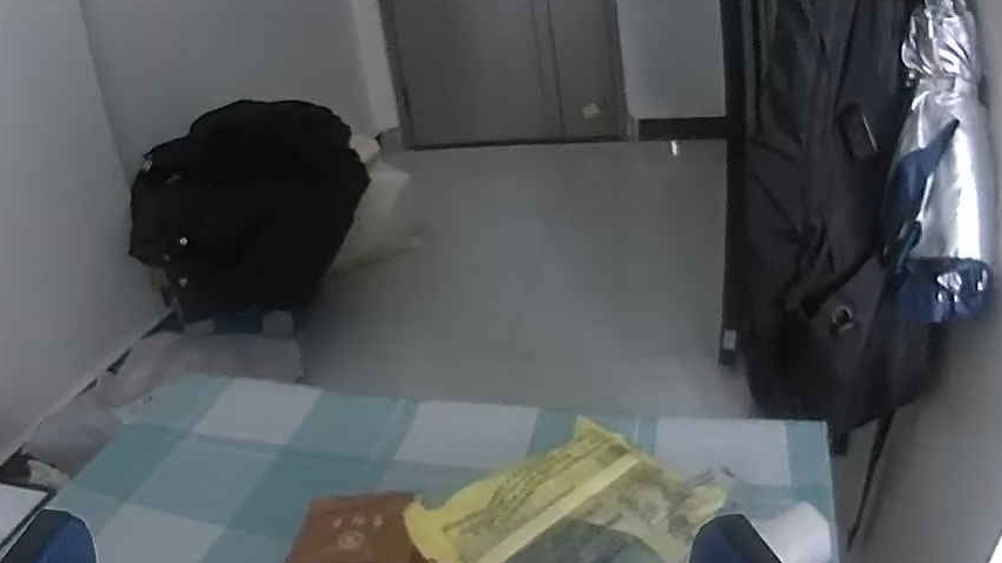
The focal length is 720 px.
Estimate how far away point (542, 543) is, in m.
0.308
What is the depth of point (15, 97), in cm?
112.5
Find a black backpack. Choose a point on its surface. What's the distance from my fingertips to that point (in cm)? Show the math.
Where the fingertips would meet: at (400, 508), depth ≈ 12.9 cm
Black backpack: at (244, 212), depth ≈ 124.5 cm
Forward = object depth - fingertip depth = 124.5 - 12.9 = 111.6 cm
Right of the fingertips ≈ -26.6 cm
Down from the fingertips ≈ -20.7 cm
Distance = √(forward² + right² + down²) = √(111.6² + (-26.6)² + (-20.7)²) = 116.6 cm
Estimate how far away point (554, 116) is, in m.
2.539
